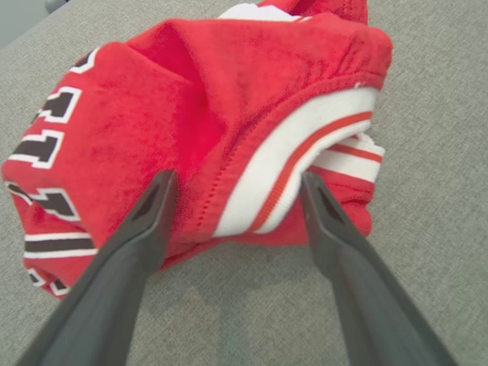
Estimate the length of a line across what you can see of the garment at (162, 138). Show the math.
Actual span ~ 14.0 cm
Opposite edges: (2, 172), (375, 95)
Apparent span = sqrt((375 - 2)**2 + (172 - 95)**2) = 381 px
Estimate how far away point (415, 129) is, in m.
0.18
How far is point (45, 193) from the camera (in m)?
0.10
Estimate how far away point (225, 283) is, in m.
0.15
